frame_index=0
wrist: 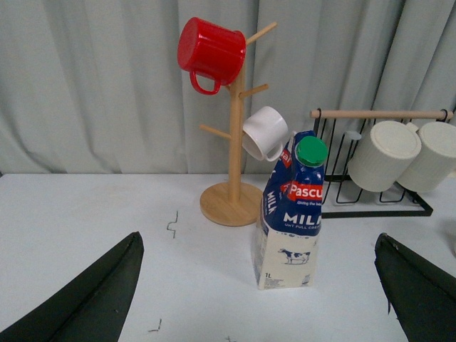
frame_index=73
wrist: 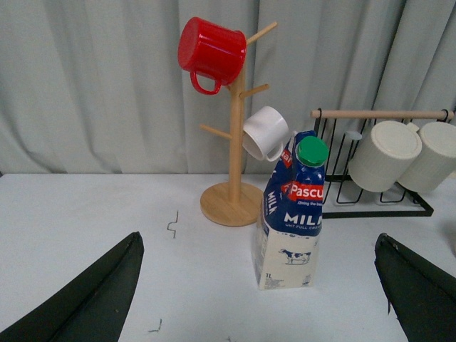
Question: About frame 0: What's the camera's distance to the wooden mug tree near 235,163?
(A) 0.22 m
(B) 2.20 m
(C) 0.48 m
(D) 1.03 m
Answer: (C)

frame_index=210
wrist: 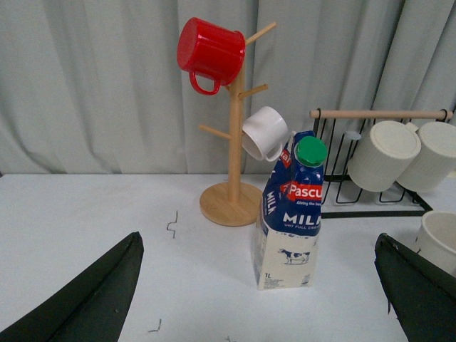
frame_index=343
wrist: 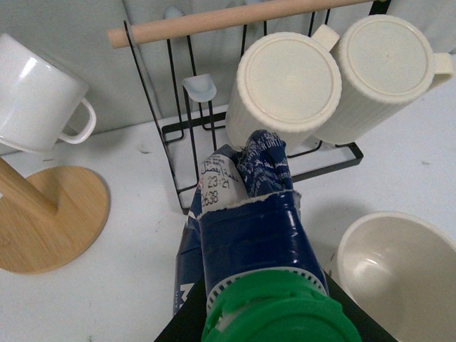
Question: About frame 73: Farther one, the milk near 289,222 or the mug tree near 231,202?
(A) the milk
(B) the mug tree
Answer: (B)

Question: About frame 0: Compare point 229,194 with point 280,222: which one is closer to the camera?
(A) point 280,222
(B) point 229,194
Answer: (A)

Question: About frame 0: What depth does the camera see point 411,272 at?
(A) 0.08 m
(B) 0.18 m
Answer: (A)

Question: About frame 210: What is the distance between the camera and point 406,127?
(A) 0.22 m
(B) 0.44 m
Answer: (B)

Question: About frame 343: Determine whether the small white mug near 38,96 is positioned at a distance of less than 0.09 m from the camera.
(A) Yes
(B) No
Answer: (B)

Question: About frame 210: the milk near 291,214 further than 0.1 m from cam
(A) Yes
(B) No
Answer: (A)

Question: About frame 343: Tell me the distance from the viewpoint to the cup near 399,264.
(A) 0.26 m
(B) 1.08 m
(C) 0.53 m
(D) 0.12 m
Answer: (A)

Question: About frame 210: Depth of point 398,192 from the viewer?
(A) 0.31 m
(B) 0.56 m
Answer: (B)

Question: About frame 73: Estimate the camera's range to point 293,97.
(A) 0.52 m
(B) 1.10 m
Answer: (A)

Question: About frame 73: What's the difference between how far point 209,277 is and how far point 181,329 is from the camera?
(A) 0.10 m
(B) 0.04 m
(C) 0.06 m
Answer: (C)

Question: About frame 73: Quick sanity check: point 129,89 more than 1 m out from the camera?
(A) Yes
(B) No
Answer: (B)

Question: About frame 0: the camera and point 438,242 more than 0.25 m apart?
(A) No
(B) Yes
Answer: (B)

